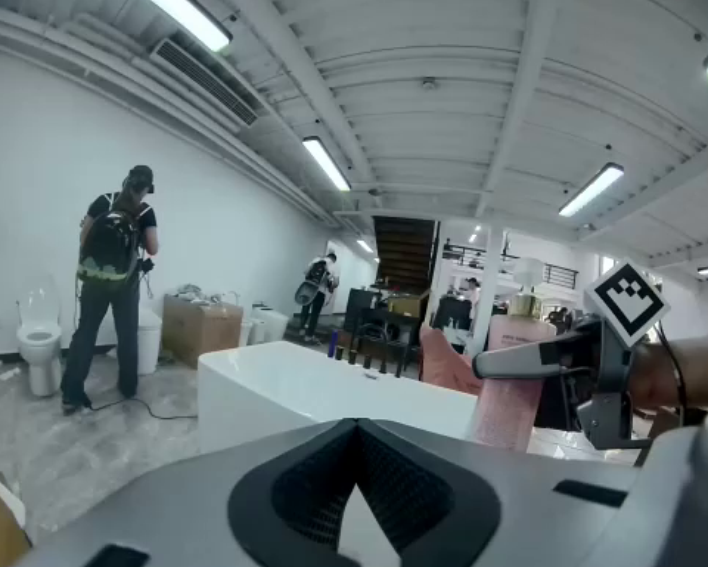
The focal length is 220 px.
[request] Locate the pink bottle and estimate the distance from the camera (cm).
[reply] (508,414), 17 centimetres
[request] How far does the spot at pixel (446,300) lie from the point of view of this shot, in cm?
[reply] 390
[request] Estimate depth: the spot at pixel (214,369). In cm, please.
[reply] 86
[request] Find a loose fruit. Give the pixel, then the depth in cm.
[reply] loose fruit not visible
